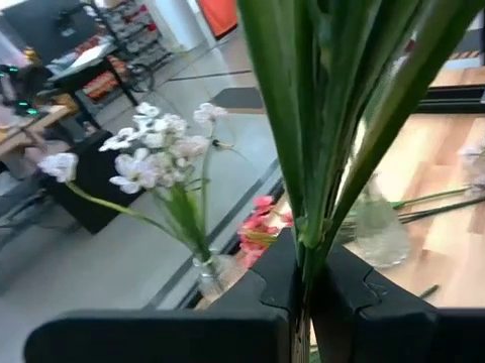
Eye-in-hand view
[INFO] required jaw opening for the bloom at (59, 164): 29 millimeters.
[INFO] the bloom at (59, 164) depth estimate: 268 millimeters.
